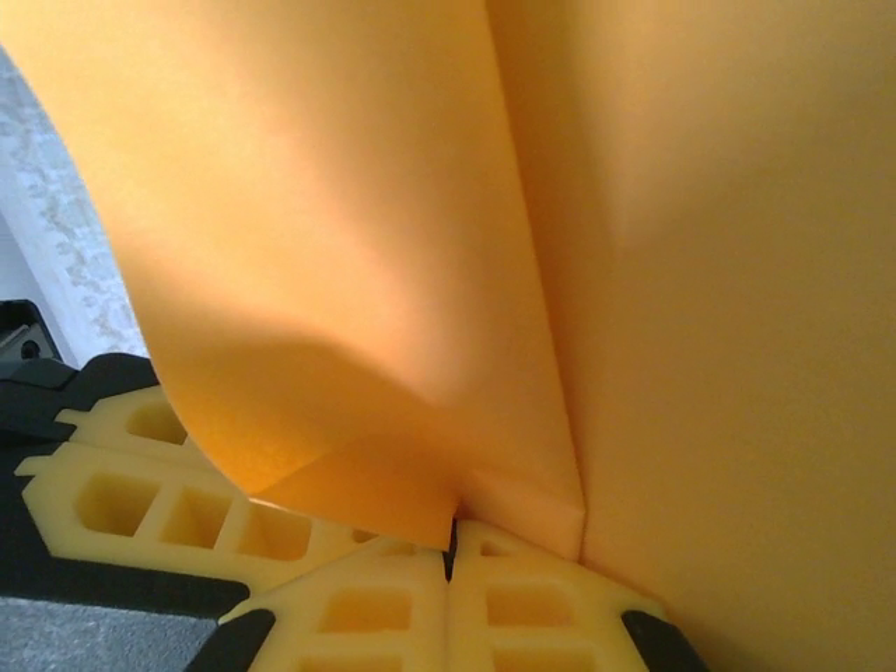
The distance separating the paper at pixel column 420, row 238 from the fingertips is 5.6 centimetres.
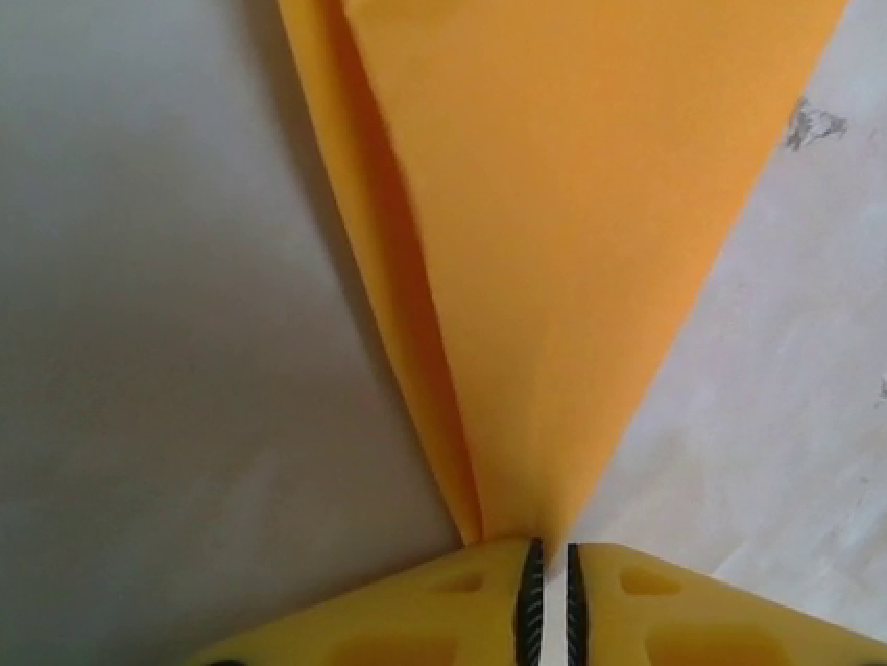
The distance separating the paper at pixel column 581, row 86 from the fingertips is 5.5 centimetres.
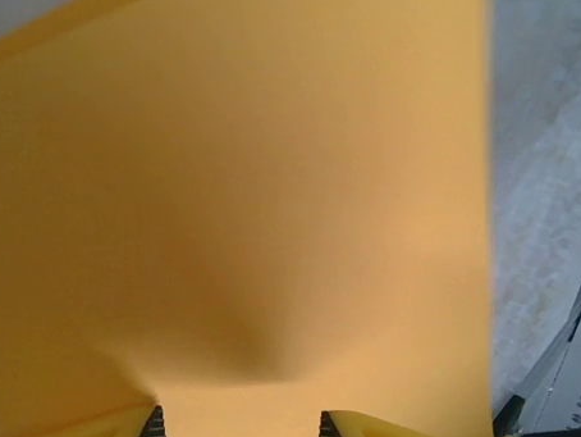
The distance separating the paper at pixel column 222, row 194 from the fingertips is 4.5 centimetres.
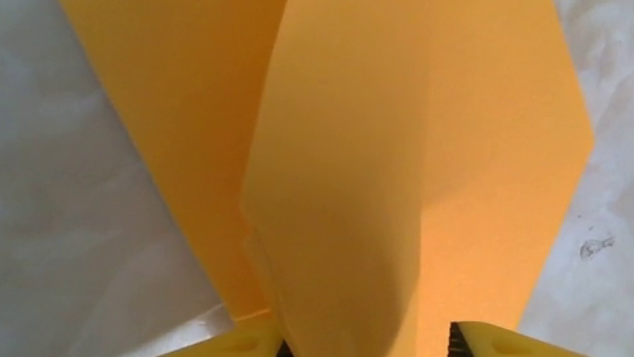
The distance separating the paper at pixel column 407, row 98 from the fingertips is 4.6 centimetres.
